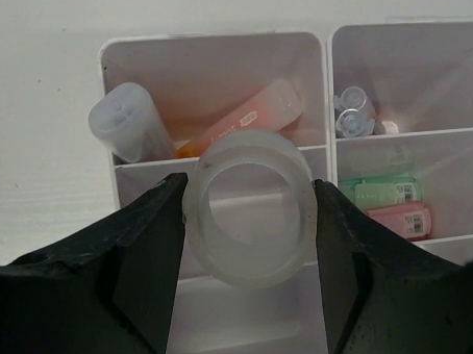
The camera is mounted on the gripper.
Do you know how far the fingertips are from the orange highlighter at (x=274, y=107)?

About 76mm straight-line.

